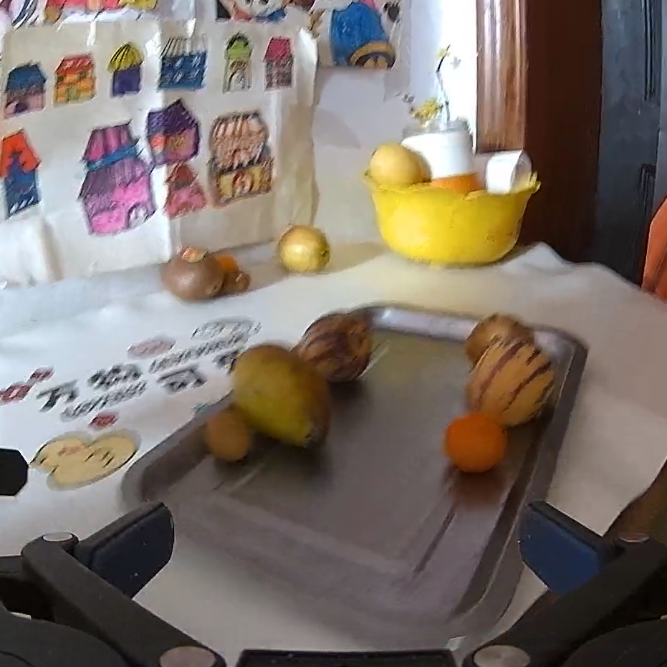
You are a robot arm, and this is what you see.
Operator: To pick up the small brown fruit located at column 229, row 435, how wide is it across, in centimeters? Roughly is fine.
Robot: approximately 3 cm
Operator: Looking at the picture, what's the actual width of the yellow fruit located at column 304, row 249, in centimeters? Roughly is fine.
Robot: approximately 6 cm
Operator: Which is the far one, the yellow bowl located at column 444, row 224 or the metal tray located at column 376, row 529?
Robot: the yellow bowl
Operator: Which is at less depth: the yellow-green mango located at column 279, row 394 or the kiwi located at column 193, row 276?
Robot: the yellow-green mango
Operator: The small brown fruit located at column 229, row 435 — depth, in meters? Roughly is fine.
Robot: approximately 0.29 m
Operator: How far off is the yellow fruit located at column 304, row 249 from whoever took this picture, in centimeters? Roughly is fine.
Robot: approximately 56 cm
